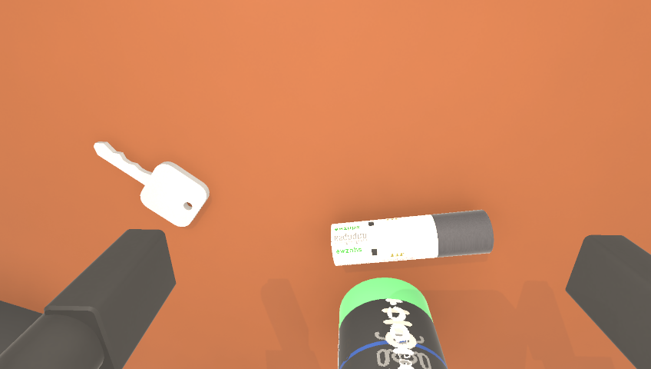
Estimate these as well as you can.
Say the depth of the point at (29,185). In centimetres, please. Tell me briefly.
The camera is 15.6 centimetres from the point at (29,185).
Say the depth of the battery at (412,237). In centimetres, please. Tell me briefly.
The camera is 13.6 centimetres from the battery at (412,237).
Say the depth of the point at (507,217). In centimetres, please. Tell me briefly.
The camera is 14.8 centimetres from the point at (507,217).
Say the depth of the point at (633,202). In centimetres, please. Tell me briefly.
The camera is 14.2 centimetres from the point at (633,202).
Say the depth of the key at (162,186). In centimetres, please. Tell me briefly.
The camera is 14.8 centimetres from the key at (162,186).
